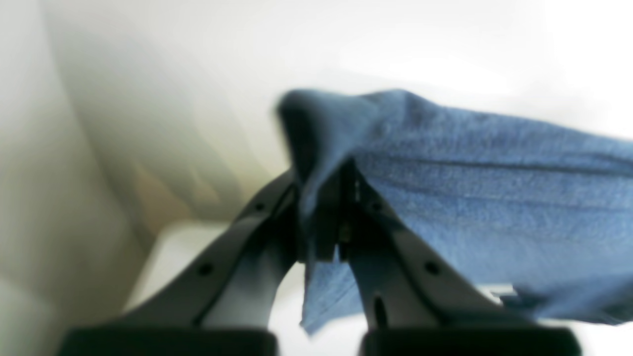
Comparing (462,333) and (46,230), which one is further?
(46,230)

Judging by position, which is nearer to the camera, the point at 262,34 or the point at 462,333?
the point at 462,333

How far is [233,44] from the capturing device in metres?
0.416

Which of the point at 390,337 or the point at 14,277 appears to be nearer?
the point at 390,337

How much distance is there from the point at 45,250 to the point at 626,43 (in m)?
1.024

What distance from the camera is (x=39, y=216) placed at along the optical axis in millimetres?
488

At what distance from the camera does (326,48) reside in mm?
409

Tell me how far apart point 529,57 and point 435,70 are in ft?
0.429

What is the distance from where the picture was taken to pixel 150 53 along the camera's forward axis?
0.433 metres

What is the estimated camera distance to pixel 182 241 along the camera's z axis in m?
0.604

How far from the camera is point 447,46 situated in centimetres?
39.1

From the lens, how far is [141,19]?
400mm

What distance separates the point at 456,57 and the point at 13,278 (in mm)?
824

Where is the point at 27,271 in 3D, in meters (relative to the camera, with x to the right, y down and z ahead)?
(-0.537, 0.166, 0.479)

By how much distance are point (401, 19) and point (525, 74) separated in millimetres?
208

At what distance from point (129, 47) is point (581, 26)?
26.38 inches

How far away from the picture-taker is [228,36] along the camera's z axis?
41.0 cm

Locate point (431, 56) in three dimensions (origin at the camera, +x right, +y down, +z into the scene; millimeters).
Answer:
(164, -186, 401)

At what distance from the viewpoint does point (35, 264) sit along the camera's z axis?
0.492 metres

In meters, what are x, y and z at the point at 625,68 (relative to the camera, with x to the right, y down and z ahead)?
(0.447, -0.165, 0.384)

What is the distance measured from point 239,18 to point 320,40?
122mm
